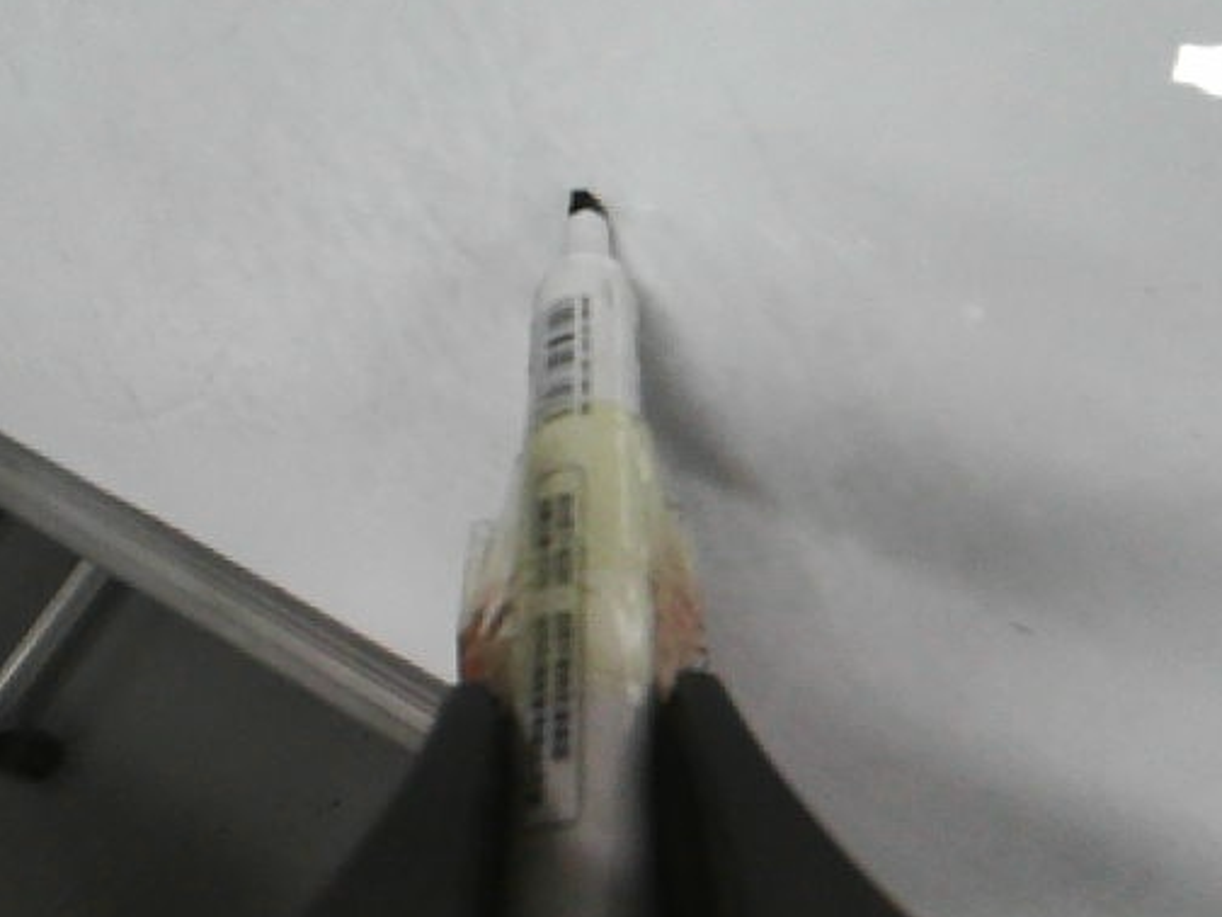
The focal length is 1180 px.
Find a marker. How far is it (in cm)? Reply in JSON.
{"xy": [580, 612], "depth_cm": 11.5}
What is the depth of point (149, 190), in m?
0.234
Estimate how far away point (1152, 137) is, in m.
0.140
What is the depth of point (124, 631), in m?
1.243
